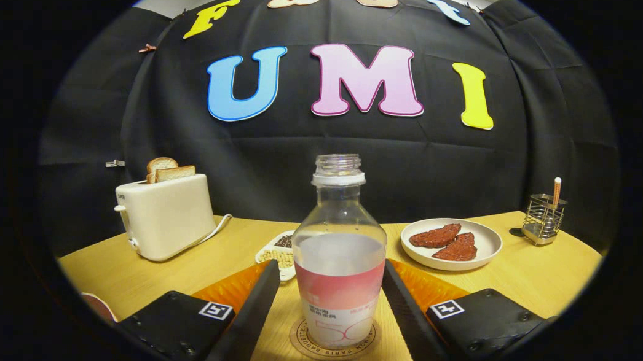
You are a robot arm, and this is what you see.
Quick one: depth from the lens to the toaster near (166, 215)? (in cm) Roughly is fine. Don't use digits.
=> Twenty-nine centimetres.
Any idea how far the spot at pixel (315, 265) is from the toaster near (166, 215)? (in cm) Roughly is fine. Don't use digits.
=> Thirty-five centimetres.
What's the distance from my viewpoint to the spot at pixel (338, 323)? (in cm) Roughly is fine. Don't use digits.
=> Eleven centimetres.
